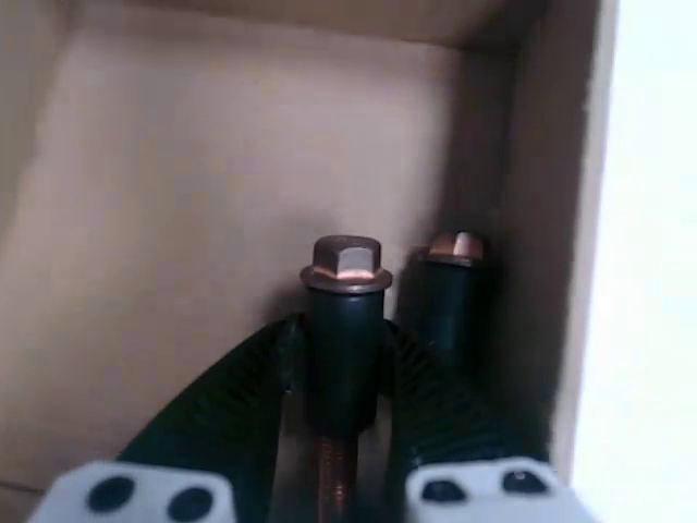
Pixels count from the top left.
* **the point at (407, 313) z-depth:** 14.2 cm
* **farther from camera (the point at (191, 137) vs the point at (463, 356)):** the point at (191, 137)
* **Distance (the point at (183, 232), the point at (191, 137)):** 3.2 cm
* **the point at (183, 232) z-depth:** 15.4 cm
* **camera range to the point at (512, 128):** 15.2 cm
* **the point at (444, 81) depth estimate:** 15.4 cm
